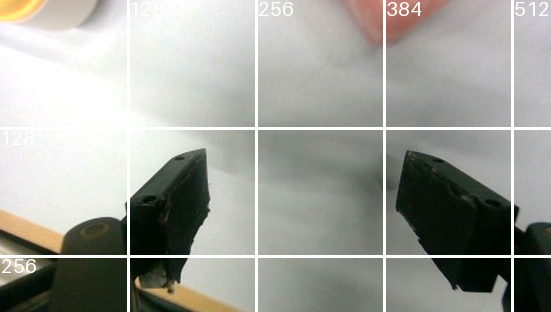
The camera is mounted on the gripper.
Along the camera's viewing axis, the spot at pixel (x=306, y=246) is 129 mm out.
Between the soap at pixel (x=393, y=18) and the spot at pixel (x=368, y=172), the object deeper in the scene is the spot at pixel (x=368, y=172).
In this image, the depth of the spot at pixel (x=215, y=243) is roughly 137 mm.
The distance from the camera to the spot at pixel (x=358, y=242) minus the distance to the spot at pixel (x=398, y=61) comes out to 20 mm.
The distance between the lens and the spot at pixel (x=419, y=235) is 85 mm.
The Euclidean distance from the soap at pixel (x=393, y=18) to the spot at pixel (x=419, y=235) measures 64 mm.
